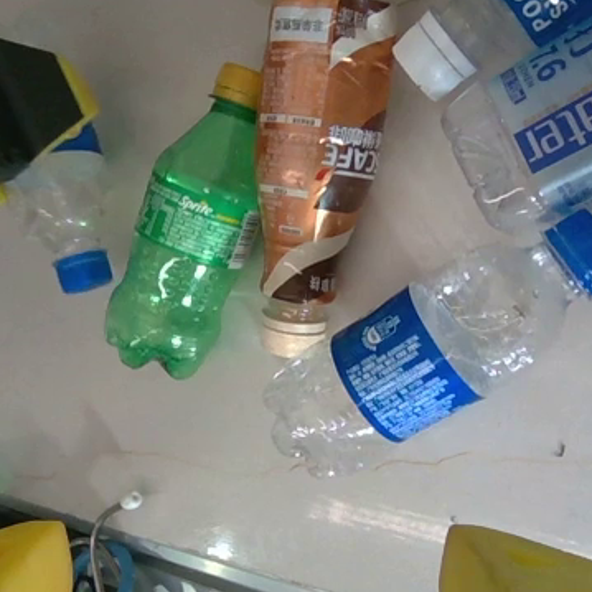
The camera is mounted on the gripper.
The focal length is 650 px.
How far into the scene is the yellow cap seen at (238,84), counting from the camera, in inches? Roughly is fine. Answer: 12in
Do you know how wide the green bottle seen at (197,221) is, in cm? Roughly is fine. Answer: 6cm
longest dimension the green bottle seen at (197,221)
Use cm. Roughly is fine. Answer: 15cm
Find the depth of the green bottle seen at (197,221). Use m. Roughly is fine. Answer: 0.31m
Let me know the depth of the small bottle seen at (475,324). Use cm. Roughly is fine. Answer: 24cm
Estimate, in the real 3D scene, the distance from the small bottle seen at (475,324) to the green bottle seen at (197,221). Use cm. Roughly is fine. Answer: 14cm
